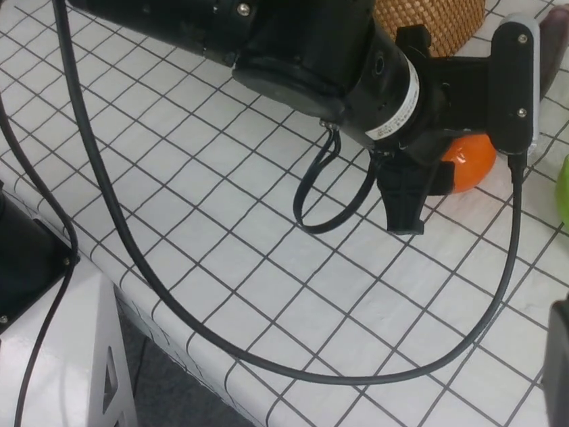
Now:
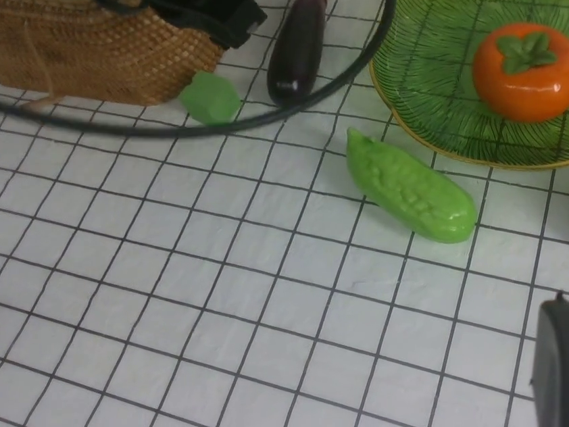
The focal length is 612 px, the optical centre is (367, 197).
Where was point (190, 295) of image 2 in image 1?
[370, 262]
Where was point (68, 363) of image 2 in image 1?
[249, 286]
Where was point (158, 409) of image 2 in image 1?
[316, 354]
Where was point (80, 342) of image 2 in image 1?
[263, 270]
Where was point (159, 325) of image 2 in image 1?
[335, 279]
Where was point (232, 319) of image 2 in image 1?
[402, 297]
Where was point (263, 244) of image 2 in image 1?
[447, 239]
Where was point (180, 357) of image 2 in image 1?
[347, 314]
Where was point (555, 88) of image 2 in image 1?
out of view
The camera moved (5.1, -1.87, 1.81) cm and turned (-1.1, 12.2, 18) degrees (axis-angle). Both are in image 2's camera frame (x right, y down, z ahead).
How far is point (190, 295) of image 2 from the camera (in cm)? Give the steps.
Match in image 1: (370, 262)
Lens distortion: small
Without the rotation = (370, 262) rotated by (1.1, -12.2, -18) degrees = (259, 268)
Disparity in x = 259 − 190 = 69 px
Pixels from centre = 259 − 367 = -108 px
Depth = (focal length × move right − pixels from centre × move ahead) ÷ disparity = (612 × 5.1 − (-108) × 1.81) ÷ 69 = (3121.2 − (-195.48)) ÷ 69 = 3316.68 ÷ 69 = 48.1 cm
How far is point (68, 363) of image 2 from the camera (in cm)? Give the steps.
Match in image 1: (249, 286)
Lens distortion: small
Without the rotation = (249, 286) rotated by (1.1, -12.2, -18) degrees = (143, 334)
Disparity in x = 143 − 68 = 75 px
Pixels from centre = 143 − 367 = -224 px
Depth = (focal length × move right − pixels from centre × move ahead) ÷ disparity = (612 × 5.1 − (-224) × 1.81) ÷ 75 = (3121.2 − (-405.44)) ÷ 75 = 3526.64 ÷ 75 = 47.0 cm
